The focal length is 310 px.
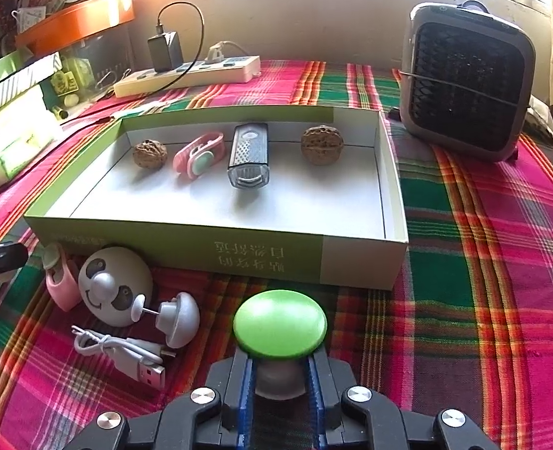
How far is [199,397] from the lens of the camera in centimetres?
7.2

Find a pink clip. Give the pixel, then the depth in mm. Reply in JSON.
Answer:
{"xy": [198, 159], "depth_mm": 224}

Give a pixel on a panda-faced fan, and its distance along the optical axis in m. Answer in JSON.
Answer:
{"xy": [116, 285], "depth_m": 0.138}

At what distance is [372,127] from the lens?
0.234 metres

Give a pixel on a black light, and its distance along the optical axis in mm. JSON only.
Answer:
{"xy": [249, 161], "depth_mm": 197}

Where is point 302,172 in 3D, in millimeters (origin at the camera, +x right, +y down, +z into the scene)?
(19, -39, 224)

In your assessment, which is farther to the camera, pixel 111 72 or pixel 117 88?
pixel 111 72

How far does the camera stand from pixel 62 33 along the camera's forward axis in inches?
15.82

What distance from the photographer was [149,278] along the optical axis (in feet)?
0.503

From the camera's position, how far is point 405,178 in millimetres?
217

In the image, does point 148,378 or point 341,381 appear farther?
point 148,378

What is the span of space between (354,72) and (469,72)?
0.274 meters

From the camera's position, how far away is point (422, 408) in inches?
4.02

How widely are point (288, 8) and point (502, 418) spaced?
25.40 inches

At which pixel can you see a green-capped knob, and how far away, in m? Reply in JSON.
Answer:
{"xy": [280, 322], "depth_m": 0.105}

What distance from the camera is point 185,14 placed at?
1.732 feet

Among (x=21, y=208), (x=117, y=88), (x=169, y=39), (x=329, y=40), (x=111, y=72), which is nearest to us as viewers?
(x=21, y=208)

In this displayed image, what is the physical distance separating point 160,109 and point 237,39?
0.300 metres

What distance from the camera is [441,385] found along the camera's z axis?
108 mm

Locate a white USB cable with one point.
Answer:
[118,353]

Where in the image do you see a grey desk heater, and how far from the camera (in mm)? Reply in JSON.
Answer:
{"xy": [464, 87], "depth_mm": 199}

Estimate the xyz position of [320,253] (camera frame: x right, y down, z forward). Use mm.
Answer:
(19, 12, 135)

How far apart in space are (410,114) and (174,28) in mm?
564
